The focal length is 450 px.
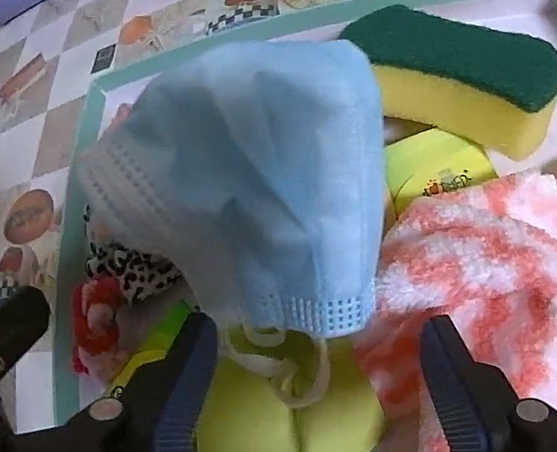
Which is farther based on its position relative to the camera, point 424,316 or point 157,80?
point 424,316

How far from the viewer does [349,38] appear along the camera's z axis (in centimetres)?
18.2

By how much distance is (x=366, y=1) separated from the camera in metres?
0.221

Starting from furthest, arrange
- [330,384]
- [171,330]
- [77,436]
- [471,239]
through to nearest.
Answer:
[171,330], [330,384], [471,239], [77,436]

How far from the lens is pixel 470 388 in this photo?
3.22 inches

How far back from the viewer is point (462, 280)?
12.0 centimetres

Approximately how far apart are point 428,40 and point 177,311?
0.161 meters

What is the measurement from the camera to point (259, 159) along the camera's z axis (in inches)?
3.96

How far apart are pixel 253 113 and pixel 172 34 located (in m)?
0.243

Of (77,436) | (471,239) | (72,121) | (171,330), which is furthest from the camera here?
(72,121)

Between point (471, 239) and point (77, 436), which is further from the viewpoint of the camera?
point (471, 239)

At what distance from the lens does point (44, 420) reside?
0.224 metres

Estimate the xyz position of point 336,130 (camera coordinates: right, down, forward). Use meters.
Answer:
(0.013, -0.022, 0.103)

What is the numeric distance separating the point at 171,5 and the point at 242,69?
269mm

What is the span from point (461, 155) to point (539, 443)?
134 mm

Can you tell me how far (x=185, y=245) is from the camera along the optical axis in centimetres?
11.7

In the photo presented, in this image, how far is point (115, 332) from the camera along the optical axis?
0.192m

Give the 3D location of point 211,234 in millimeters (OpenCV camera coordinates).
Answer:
(-17, 2, 113)

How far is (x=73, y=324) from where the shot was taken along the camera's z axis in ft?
0.641

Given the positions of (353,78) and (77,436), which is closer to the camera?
(77,436)

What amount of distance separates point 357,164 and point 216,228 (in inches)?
1.50

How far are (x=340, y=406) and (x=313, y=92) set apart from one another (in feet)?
0.368

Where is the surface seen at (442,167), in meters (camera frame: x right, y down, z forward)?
(0.067, -0.024, 0.175)
